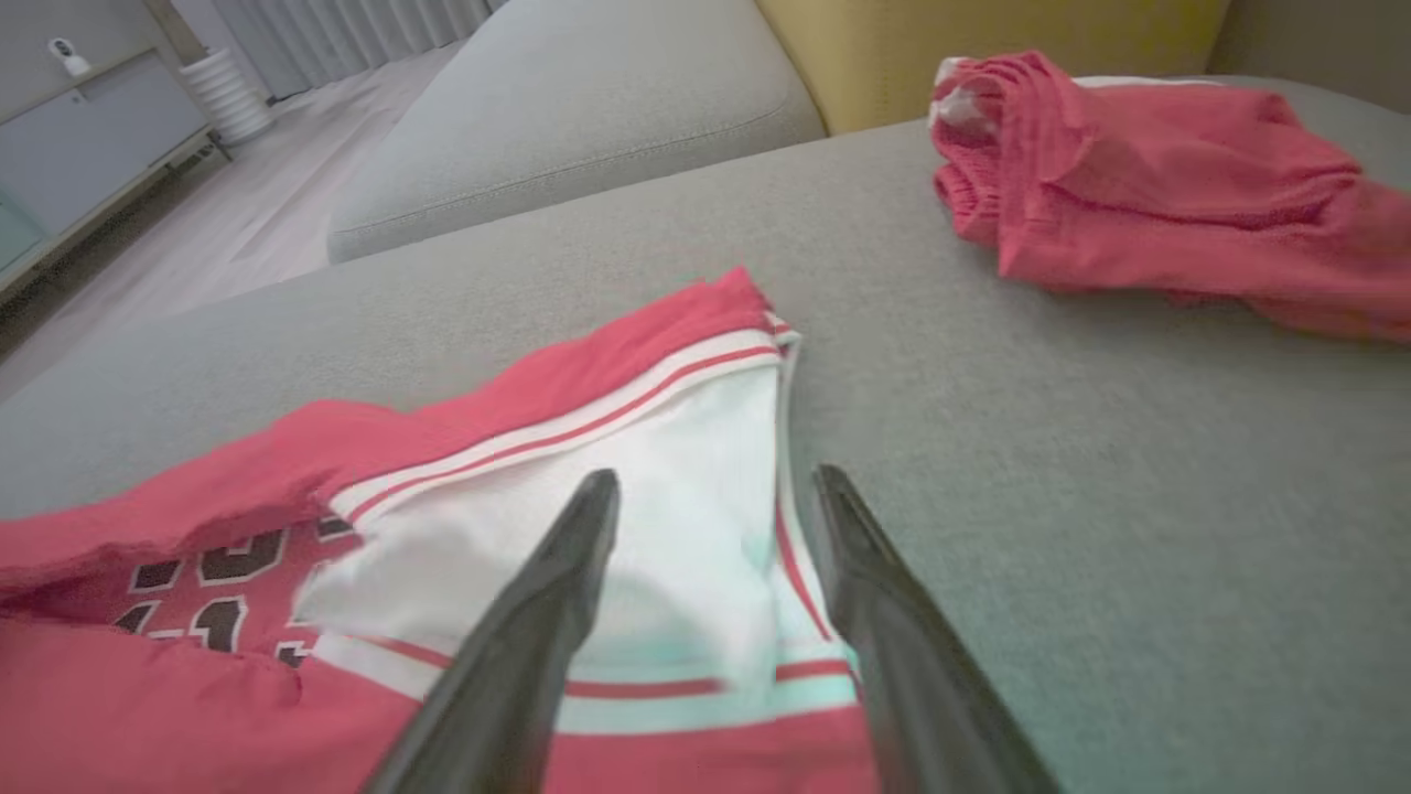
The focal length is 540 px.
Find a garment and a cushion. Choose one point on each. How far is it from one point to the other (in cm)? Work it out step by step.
Garment: pixel (365, 514), depth ≈ 17.5 cm
Cushion: pixel (600, 95), depth ≈ 56.5 cm
Difference across the image ≈ 38.7 cm
Depth difference = 56.5 - 17.5 = 39.0 cm
Distance = √(difference across the image² + depth difference²) = √(38.7² + 39.0²) = 54.9 cm
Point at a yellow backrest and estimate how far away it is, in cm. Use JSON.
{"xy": [869, 45], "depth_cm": 44.0}
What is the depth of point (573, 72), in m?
0.62
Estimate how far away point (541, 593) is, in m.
0.08
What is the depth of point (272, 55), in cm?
303.3
